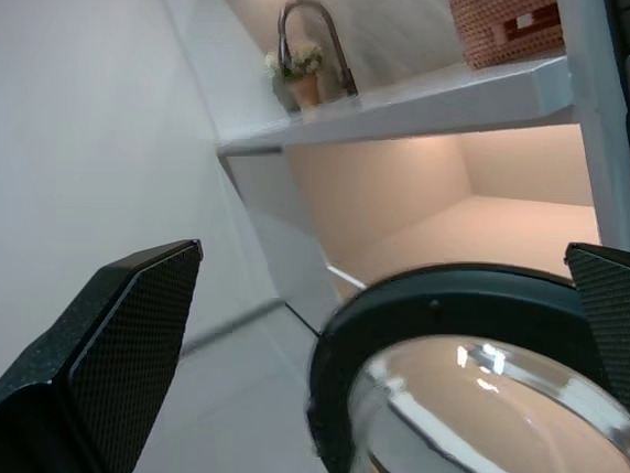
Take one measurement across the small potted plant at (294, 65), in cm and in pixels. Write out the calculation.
Physical size: about 20.4 cm
Edge pixels: (294, 44), (294, 98)
Size in pixels = 98 - 44 = 54 px
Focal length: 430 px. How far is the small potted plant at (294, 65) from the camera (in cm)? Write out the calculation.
Depth = focal length * physical size / size in pixels = 430 * 20.4 / 54 = 162.4 cm
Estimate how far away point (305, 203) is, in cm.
104.2
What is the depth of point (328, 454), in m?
0.508
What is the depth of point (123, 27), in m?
1.507
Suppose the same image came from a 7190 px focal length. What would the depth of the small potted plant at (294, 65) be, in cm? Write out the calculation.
Depth = focal length * physical size / size in pixels = 7190 * 20.4 / 54 = 2716.2 cm
